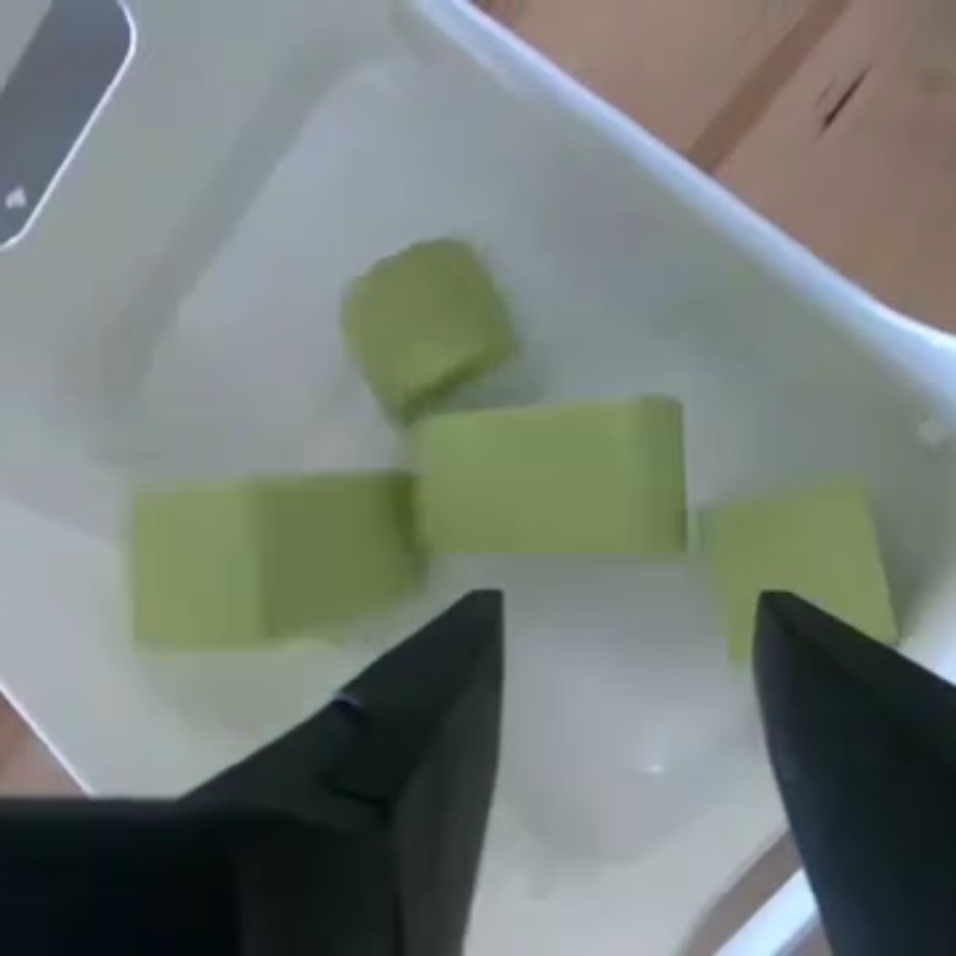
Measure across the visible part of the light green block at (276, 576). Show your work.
Physical span ≈ 2.9 cm
Opposite edges: (266, 479), (283, 635)
Apparent span = √((283 − 266)² + (635 − 479)²) = 157 px
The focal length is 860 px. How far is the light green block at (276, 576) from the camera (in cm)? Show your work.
Depth = focal length × physical span / apparent span = 860 × 2.9 / 157 = 15.9 cm
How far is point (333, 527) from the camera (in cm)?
17.4
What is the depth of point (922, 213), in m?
0.174
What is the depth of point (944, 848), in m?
0.065
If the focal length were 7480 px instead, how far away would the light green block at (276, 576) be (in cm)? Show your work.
Depth = focal length × physical span / apparent span = 7480 × 2.9 / 157 = 138.2 cm
